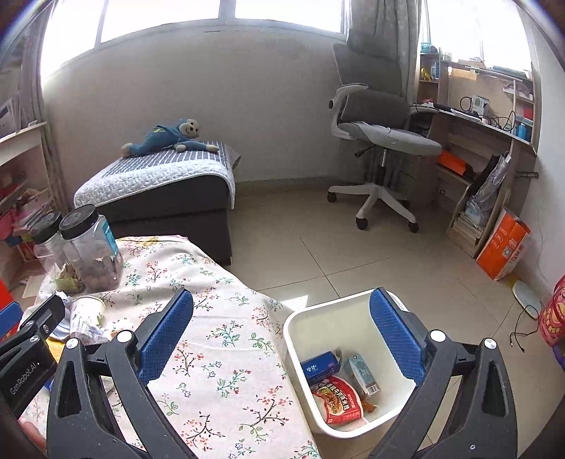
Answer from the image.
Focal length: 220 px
Between the spot at pixel <464, 275> and the spot at pixel <210, 72>, the nearer to the camera turns out to be the spot at pixel <464, 275>.
The spot at pixel <387, 161> and the spot at pixel <260, 288> differ in depth, and the closer of them is the spot at pixel <260, 288>.
Between the spot at pixel <179, 96> and the spot at pixel <413, 304>, the one that lies farther from the camera is the spot at pixel <179, 96>.
